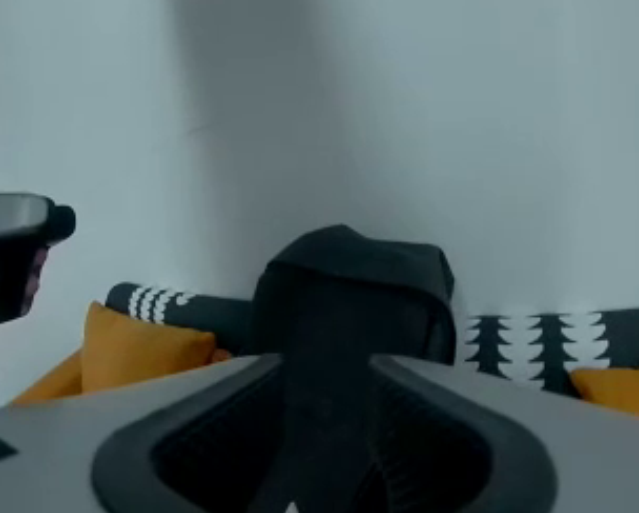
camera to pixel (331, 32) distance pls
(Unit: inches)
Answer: 10.2 in
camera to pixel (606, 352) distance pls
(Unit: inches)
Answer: 9.5 in
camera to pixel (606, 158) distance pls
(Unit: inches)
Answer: 7.9 in
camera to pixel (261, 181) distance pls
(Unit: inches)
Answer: 15.9 in
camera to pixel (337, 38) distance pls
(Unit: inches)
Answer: 10.2 in
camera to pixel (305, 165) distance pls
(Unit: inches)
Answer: 14.0 in
